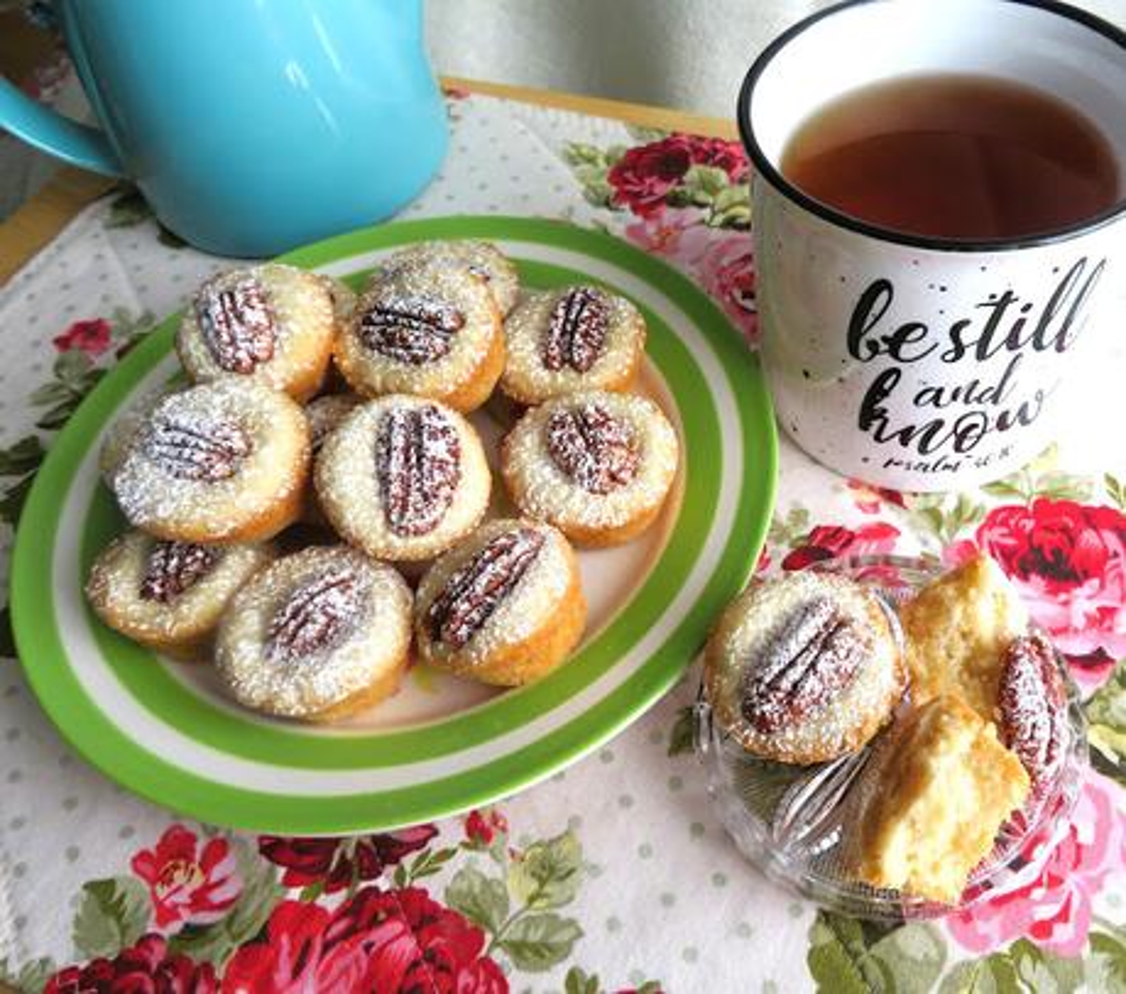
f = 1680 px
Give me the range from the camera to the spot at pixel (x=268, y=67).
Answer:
47.4 cm
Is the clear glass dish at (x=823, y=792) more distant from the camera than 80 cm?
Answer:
No
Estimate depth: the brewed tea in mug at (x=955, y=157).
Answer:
41.5 cm
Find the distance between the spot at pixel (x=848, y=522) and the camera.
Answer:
44.3 cm
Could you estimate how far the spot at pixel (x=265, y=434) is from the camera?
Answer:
42.8 cm
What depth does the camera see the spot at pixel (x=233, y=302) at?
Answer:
45.3 cm
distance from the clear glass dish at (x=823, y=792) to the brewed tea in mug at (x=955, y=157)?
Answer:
15.9 cm
